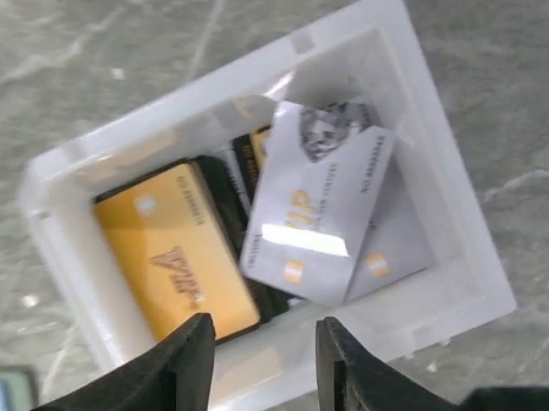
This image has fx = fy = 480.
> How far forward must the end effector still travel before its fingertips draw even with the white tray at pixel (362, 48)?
about 90 millimetres
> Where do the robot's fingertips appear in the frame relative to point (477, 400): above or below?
above
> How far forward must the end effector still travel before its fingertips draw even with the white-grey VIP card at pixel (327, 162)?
about 95 millimetres
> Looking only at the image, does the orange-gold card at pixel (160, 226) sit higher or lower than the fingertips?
higher
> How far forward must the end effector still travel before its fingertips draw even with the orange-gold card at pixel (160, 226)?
about 81 millimetres
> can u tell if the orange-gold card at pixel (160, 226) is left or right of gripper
left
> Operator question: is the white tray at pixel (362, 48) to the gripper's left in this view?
no
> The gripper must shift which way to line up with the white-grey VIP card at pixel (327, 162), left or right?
right
